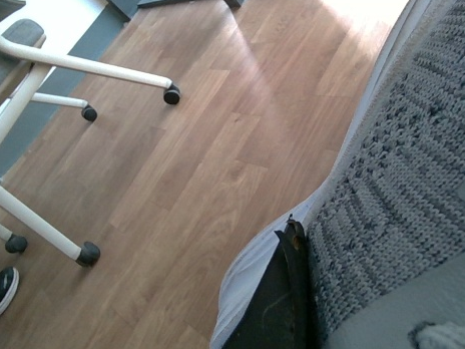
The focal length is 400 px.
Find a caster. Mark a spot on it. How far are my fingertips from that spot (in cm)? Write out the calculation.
Where the fingertips would meet: at (304, 231), depth ≈ 10.2 cm
Caster: at (90, 252), depth ≈ 95.7 cm
Ahead = object depth − fingertip depth = 95.7 − 10.2 = 85.5 cm
Right of the fingertips ≈ -43.8 cm
Down from the fingertips ≈ 23.1 cm
Total distance = √(ahead² + right² + down²) = √(85.5² + (-43.8)² + 23.1²) = 98.8 cm
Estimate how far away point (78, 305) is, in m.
0.906
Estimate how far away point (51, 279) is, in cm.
102.1
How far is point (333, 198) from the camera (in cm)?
9.2
